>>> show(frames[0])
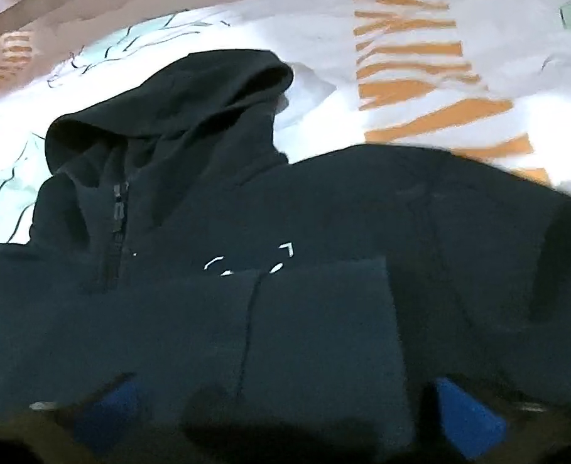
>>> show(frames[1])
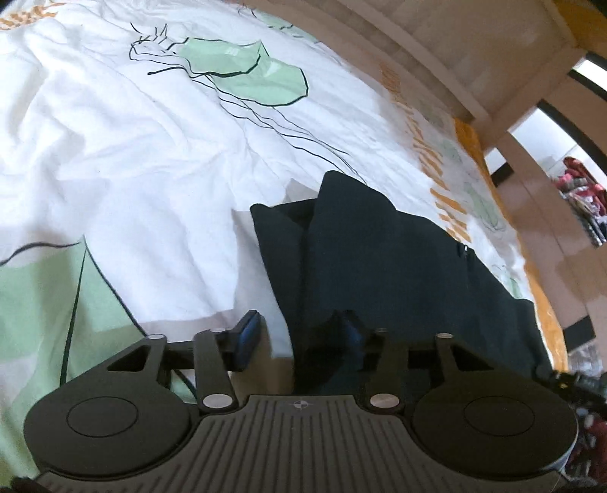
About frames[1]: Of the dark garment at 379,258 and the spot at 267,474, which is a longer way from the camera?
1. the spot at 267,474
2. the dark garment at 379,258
2
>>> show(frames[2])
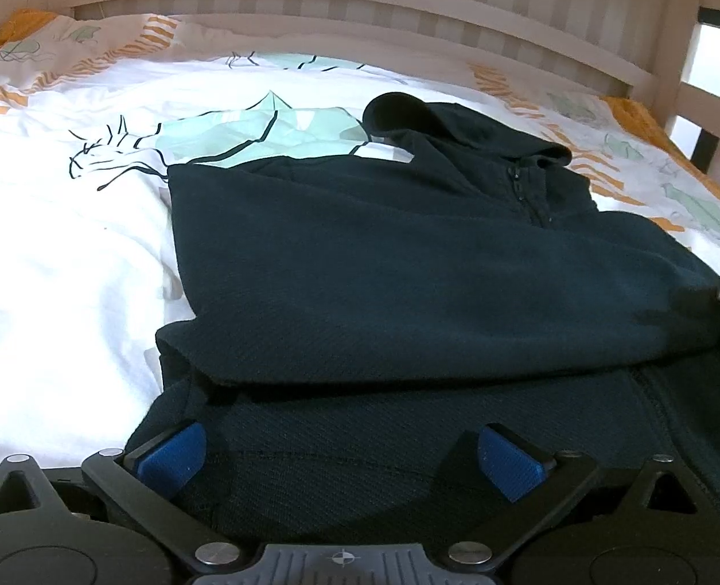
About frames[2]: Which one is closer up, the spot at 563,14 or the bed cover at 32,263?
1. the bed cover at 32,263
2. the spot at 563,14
1
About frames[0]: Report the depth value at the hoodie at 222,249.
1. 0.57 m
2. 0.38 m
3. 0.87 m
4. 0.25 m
4
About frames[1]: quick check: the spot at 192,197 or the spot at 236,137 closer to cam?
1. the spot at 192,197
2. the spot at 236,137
1
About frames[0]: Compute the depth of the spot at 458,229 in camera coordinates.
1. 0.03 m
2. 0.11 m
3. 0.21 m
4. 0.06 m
3
